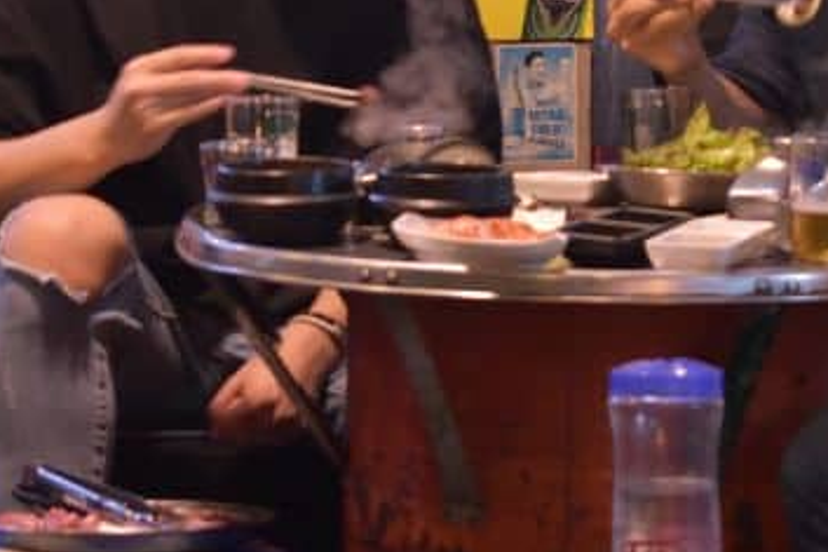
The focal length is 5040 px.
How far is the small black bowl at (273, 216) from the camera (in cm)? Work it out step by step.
Opposite edges: (209, 209), (354, 213)
True size: about 17.5 cm
Size in pixels = sqrt((354 - 209)^2 + (213 - 209)^2) = 145 px
Depth = focal length * true size / size in pixels = 5040 * 17.5 / 145 = 608.3 cm
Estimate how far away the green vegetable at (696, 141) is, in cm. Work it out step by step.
Opposite edges: (630, 150), (757, 161)
True size: about 17.0 cm
Size in pixels = sqrt((757 - 630)^2 + (161 - 150)^2) = 127 px
Depth = focal length * true size / size in pixels = 5040 * 17.0 / 127 = 674.6 cm
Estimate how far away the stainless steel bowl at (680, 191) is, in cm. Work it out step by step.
Opposite edges: (613, 184), (728, 194)
True size: about 14.8 cm
Size in pixels = sqrt((728 - 613)^2 + (194 - 184)^2) = 115 px
Depth = focal length * true size / size in pixels = 5040 * 14.8 / 115 = 648.6 cm
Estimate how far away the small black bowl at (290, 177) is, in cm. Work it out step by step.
Opposite edges: (207, 177), (356, 177)
True size: about 18.2 cm
Size in pixels = 356 - 207 = 149 px
Depth = focal length * true size / size in pixels = 5040 * 18.2 / 149 = 615.6 cm
